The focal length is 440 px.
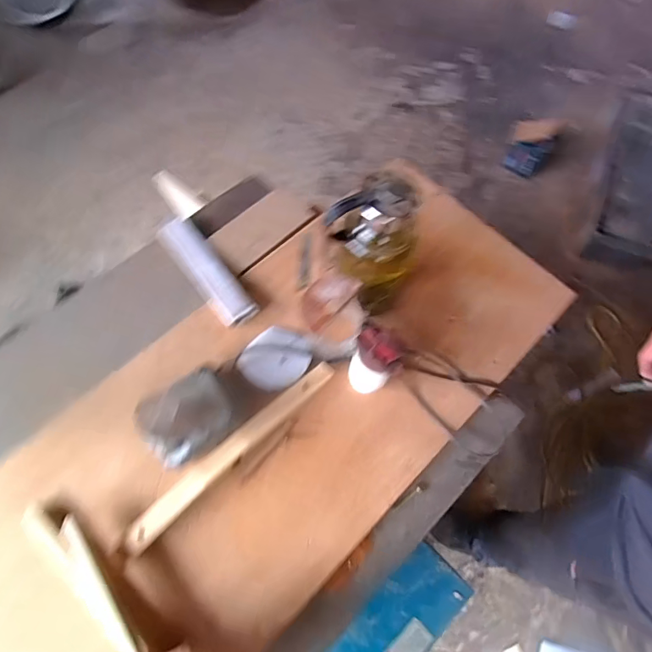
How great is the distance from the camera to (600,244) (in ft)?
5.087

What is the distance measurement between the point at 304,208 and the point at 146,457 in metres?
0.427

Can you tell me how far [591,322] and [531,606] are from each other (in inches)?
35.57

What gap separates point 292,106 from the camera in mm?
1911

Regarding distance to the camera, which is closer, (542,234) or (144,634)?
(144,634)

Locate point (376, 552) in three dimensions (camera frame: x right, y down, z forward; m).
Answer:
(0.060, 0.273, 0.526)

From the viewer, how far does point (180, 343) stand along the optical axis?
60.5cm

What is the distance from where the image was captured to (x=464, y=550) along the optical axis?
1.201m

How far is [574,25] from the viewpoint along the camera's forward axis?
2207 millimetres

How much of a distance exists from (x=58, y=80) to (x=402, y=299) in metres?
1.959

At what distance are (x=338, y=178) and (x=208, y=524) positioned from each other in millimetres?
1543

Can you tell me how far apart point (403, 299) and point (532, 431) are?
95.4 centimetres

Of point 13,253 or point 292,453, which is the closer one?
point 292,453

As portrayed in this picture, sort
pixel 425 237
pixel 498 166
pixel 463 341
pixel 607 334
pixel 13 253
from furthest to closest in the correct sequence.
pixel 498 166, pixel 13 253, pixel 607 334, pixel 425 237, pixel 463 341

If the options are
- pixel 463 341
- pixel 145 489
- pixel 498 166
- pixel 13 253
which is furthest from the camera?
pixel 498 166

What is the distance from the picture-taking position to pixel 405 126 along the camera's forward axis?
1.899 metres

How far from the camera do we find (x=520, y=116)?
1.977m

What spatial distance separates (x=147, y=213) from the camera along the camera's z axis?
5.476ft

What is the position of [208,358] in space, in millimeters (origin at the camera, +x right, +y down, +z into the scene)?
(-162, 45, 603)

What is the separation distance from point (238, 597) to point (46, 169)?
1890mm

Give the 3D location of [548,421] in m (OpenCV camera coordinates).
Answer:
(0.689, 0.297, 1.353)

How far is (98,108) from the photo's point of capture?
6.059 ft

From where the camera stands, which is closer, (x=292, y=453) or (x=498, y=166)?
(x=292, y=453)
